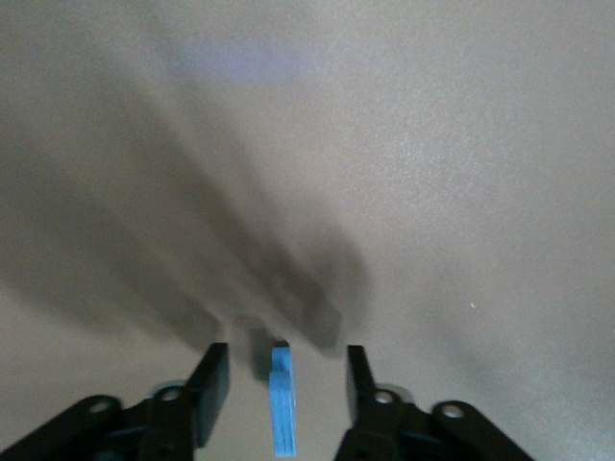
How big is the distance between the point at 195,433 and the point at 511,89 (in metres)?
0.157

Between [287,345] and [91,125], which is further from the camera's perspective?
[287,345]

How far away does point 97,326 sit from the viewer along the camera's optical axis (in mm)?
160

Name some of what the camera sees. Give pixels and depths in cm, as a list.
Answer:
- blue letter (282, 402): 14.1 cm

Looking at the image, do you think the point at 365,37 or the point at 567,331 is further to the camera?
the point at 567,331

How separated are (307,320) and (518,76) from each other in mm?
123

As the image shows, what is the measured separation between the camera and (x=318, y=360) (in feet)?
0.560

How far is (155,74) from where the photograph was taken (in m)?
0.124

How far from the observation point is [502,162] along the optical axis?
5.48 inches

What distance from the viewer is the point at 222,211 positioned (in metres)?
0.143

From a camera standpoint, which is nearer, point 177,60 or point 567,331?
point 177,60

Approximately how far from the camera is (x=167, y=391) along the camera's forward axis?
115mm

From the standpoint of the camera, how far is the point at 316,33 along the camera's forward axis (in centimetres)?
12.1

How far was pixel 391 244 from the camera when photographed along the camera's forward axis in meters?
0.150

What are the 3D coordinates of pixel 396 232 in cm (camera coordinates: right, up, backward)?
(3.4, 0.1, -14.8)

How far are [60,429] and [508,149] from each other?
0.167 metres

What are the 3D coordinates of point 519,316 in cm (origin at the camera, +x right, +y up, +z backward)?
(9.3, -3.7, -16.5)

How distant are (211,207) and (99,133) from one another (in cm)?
4.6
